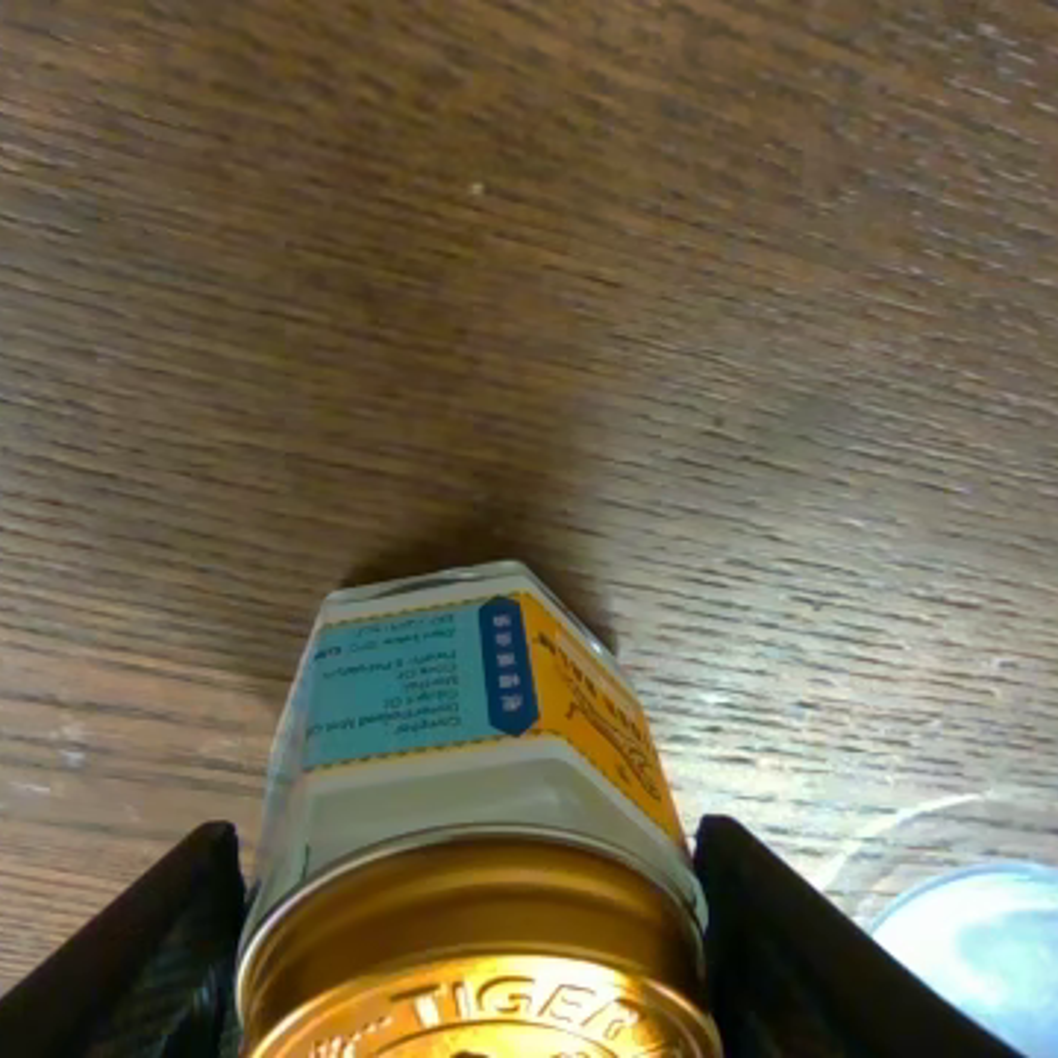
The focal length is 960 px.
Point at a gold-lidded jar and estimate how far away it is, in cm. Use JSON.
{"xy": [483, 944], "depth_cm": 6.8}
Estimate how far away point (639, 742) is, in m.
0.100
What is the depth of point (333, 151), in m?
0.088
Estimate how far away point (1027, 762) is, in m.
0.132
